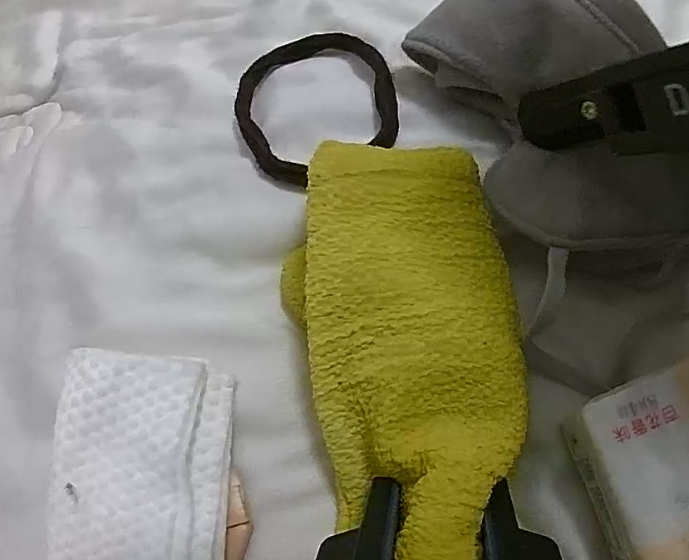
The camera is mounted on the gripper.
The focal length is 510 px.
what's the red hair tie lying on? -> the hair tie is black, and it's on a white sheet.
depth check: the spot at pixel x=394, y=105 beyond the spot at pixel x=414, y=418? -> Yes.
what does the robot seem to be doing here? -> it seems to be grabbing or moving a fuzzy piece of fabric on a bed.
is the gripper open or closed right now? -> it's partly open, with some of the fabric bunched between its jaws.
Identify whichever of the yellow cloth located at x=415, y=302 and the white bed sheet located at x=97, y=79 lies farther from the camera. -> The white bed sheet.
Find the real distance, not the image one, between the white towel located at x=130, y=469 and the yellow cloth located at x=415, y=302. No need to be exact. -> ~0.08 m.
